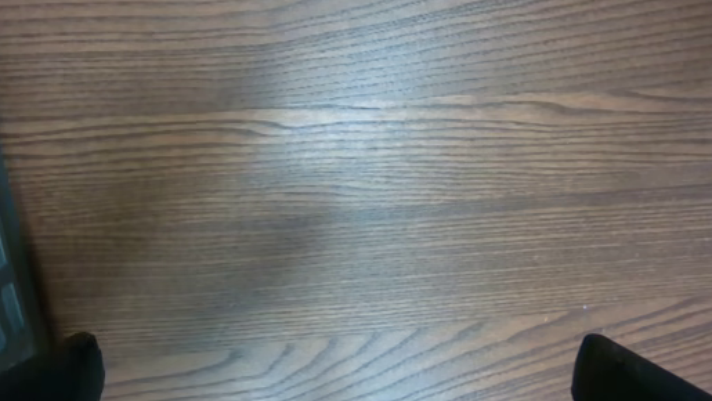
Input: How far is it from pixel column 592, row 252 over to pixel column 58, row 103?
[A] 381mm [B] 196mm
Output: A
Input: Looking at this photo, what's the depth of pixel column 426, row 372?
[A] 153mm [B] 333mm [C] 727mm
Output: B
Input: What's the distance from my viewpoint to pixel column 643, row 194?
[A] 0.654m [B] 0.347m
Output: B
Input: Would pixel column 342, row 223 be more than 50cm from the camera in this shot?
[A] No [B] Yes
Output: A
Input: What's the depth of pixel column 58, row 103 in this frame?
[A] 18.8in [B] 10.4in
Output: B
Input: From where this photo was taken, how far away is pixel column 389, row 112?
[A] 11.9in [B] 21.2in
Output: A
